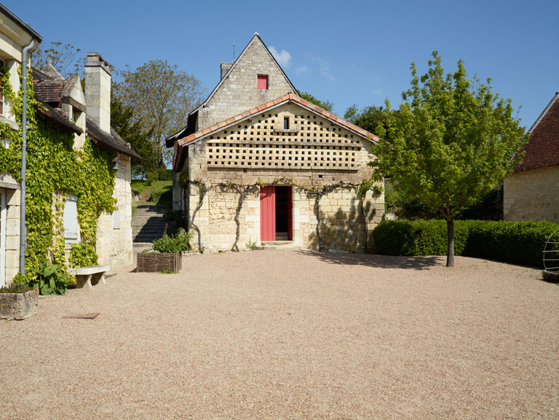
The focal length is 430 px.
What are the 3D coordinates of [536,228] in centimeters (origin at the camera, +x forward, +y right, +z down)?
(1227, 733, 53)

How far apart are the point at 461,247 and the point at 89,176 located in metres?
11.9

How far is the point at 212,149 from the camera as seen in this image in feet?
48.0

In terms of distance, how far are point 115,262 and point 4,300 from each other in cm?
585

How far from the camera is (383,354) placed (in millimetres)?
4938

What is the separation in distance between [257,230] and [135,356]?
10.3m

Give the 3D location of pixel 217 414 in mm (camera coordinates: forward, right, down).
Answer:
(3434, -496, 1627)

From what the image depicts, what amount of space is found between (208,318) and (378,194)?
10290 millimetres

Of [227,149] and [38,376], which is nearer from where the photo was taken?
[38,376]

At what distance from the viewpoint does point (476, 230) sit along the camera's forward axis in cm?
1455

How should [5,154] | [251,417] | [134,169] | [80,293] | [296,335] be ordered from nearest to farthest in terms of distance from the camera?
[251,417] → [296,335] → [5,154] → [80,293] → [134,169]

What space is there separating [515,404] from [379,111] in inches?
1341

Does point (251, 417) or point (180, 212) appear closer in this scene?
point (251, 417)

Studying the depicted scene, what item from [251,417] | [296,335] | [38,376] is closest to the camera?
[251,417]

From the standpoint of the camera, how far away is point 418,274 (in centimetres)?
1103

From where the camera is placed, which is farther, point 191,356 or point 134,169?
point 134,169

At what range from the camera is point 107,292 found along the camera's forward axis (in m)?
8.22

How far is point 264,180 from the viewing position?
1498 centimetres

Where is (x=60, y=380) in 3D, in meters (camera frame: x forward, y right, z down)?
(4.04, -2.05, 1.59)

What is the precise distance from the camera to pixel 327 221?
50.2 feet

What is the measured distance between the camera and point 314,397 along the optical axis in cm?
376

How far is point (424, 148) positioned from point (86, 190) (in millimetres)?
8665

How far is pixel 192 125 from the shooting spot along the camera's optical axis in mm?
23828
